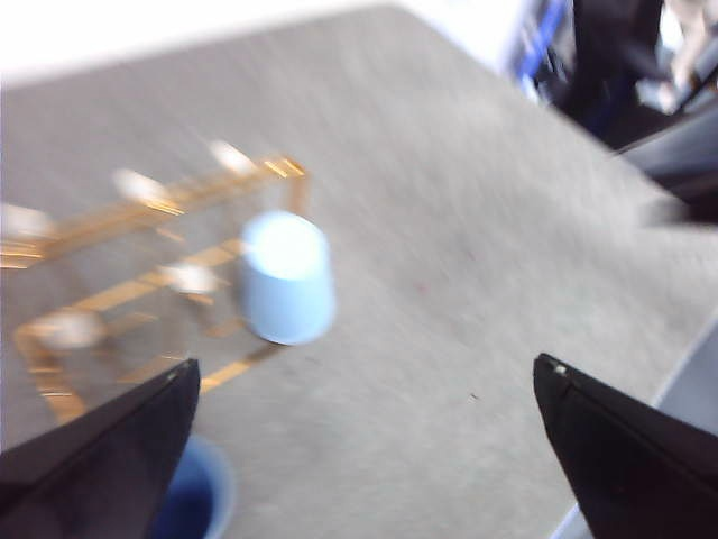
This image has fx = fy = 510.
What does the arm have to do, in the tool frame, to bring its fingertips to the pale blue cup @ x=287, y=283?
Left: 62 mm / down: 76 mm / forward: 250 mm.
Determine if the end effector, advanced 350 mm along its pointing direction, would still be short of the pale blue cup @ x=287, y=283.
No.
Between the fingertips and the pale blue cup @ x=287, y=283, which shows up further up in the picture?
The pale blue cup @ x=287, y=283.
